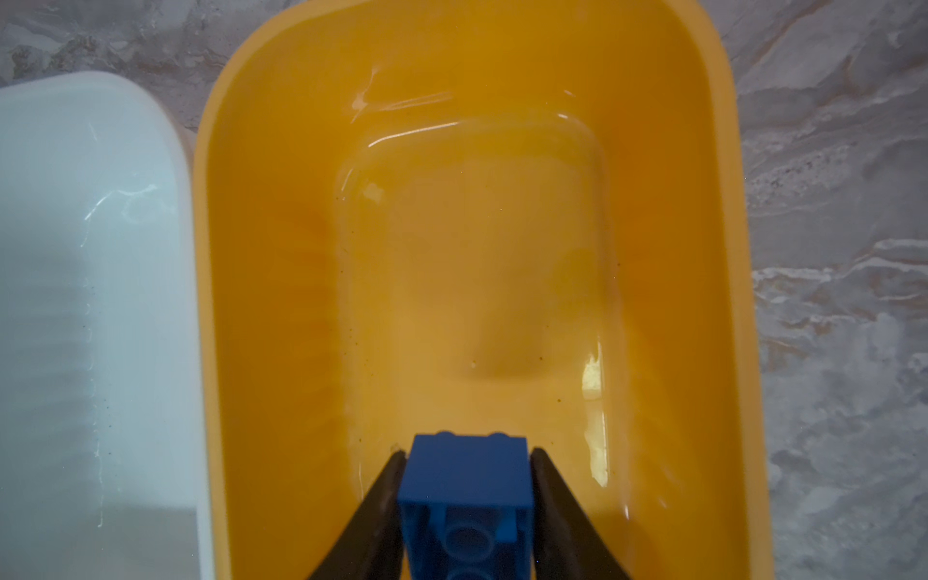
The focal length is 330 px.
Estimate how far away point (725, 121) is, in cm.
8.2
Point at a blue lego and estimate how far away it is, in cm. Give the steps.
Location: (465, 500)
Edges: (399, 505), (533, 505)
Apparent size = 533 - 399 = 134 px
Actual size ~ 2.9 cm
Distance = focal length * actual size / apparent size = 330 * 2.9 / 134 = 7.1 cm
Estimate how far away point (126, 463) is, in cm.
19.5
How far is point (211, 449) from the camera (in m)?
0.108
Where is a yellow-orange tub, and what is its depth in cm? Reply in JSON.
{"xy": [471, 232], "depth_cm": 15.7}
